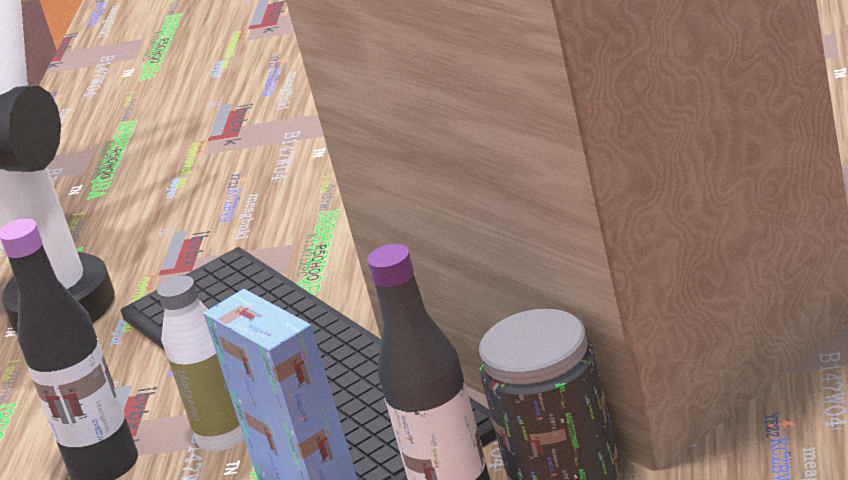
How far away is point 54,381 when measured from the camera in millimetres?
1814

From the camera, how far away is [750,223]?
170.8 centimetres

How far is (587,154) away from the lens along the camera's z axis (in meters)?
1.578

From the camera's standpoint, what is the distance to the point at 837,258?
1789mm

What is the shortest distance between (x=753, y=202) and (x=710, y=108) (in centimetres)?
9.8

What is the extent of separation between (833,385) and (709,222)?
7.15 inches

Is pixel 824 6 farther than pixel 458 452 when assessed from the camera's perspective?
Yes

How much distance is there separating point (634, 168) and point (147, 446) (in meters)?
0.527

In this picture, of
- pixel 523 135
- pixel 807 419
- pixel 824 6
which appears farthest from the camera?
pixel 824 6

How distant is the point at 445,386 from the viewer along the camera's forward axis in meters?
1.642

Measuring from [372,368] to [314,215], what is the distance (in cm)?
31.8

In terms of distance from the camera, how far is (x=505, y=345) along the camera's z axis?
5.450ft

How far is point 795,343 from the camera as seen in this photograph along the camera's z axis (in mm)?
1782

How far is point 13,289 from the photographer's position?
2.109 meters

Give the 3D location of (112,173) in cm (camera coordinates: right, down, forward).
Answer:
(-32.2, -6.9, 234.7)

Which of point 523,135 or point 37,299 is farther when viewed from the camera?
point 37,299

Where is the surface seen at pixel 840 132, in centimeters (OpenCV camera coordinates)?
(38.2, -9.8, 208.4)
